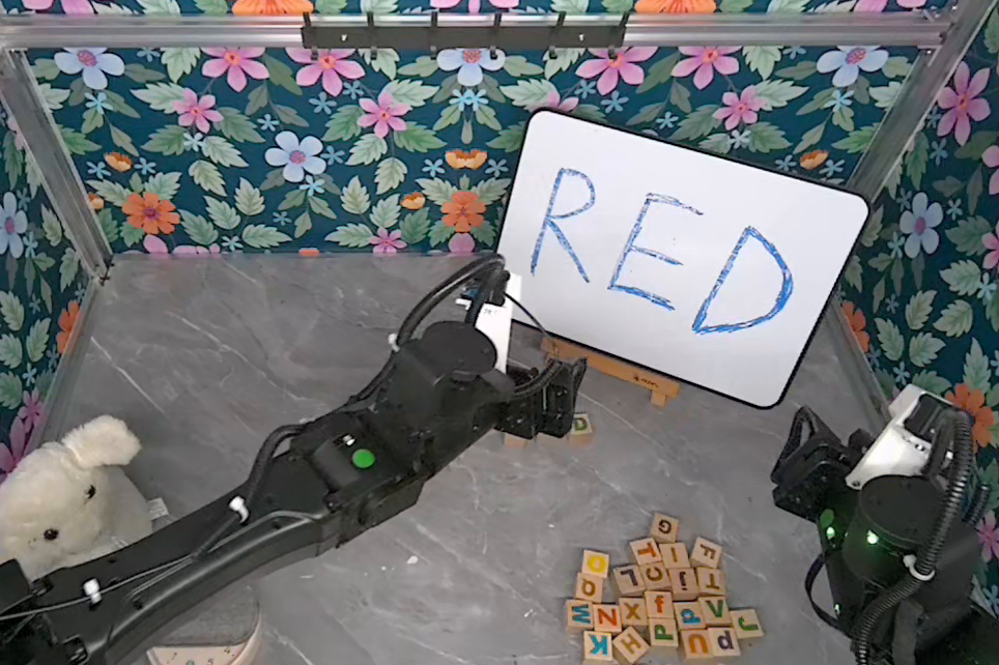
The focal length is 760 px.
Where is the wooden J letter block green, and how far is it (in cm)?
(746, 625), 83.9 cm
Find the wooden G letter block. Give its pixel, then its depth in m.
(664, 528), 0.906 m
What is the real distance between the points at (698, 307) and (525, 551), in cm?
38.0
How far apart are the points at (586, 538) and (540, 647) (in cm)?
14.6
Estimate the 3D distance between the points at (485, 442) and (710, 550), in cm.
30.4
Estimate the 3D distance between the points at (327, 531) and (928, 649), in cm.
40.4
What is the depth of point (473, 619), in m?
0.87
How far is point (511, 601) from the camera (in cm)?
88.7
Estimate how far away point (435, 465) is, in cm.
57.6
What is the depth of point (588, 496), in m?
0.96
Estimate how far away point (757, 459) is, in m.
1.00
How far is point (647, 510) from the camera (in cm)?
95.3
